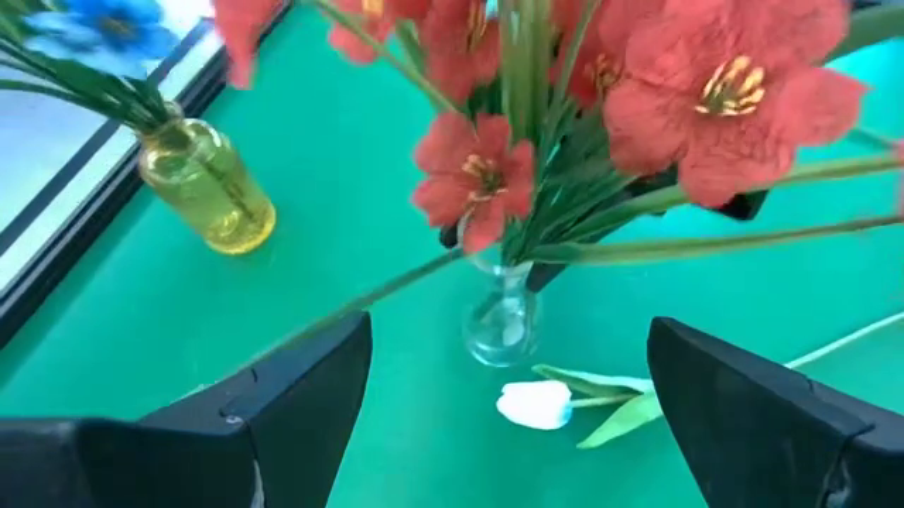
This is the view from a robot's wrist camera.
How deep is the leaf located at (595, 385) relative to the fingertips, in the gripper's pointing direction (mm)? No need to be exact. 174
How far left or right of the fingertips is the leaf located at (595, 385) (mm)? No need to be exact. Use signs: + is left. -87
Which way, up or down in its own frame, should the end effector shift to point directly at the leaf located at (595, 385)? down
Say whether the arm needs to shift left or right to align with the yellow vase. left
